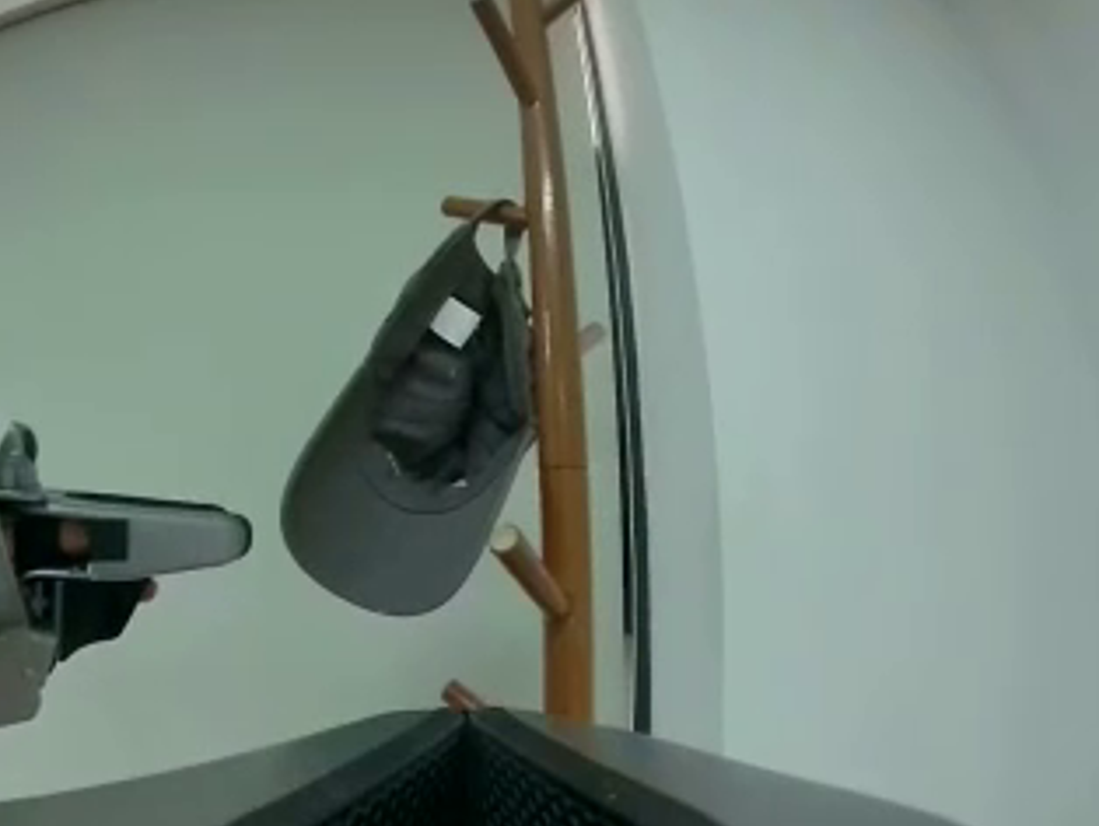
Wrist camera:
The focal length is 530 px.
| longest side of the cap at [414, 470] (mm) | 240 |
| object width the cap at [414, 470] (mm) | 126 |
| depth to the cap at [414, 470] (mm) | 354 |
